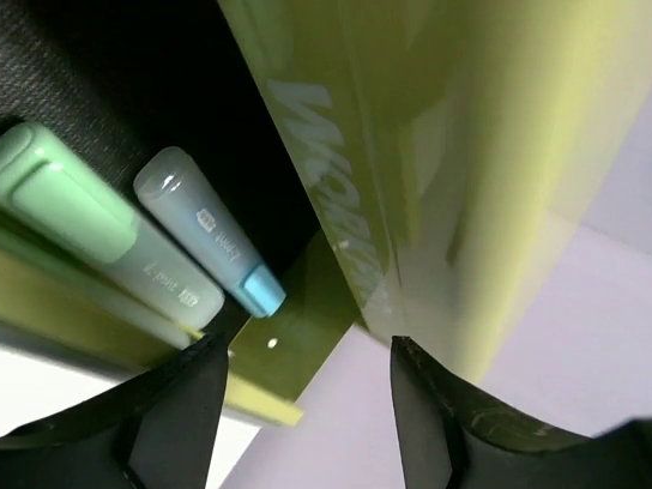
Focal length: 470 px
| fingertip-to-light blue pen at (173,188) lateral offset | Left 48 mm. |
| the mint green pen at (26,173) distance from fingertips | 90 mm. |
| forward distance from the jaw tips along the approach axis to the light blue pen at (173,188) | 51 mm. |
